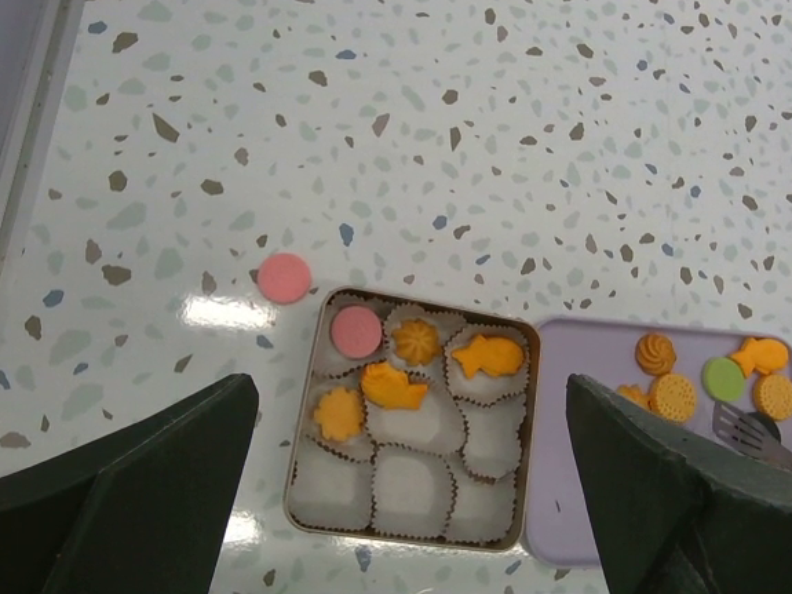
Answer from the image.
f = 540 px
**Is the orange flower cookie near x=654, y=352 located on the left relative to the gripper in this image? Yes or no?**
No

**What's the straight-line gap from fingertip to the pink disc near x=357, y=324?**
About 31 centimetres

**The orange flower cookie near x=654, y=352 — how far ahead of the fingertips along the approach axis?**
About 22 centimetres

